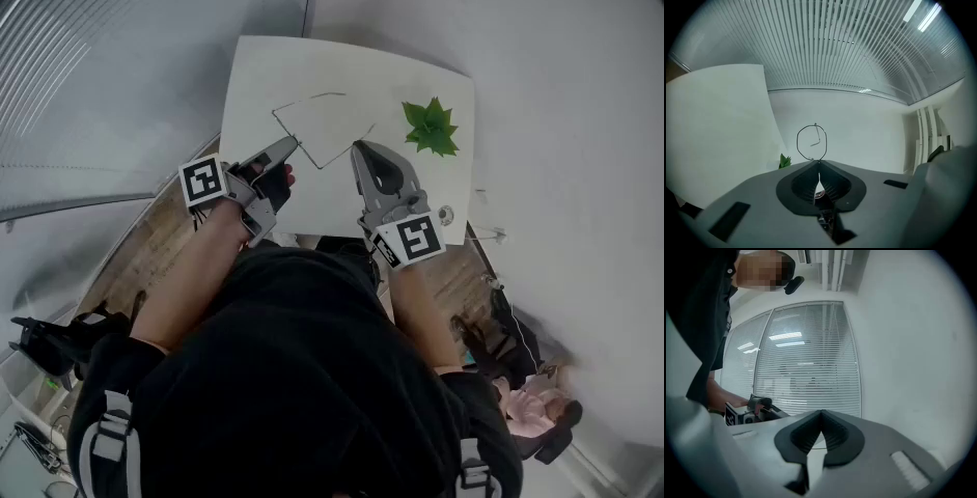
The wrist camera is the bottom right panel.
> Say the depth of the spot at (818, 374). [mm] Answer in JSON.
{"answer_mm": 648}
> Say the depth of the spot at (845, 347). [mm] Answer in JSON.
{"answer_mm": 706}
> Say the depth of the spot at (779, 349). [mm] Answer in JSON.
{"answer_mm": 694}
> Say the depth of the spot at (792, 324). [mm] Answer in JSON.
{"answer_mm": 760}
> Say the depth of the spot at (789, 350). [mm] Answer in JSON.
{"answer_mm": 691}
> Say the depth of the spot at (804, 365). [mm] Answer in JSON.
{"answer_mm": 663}
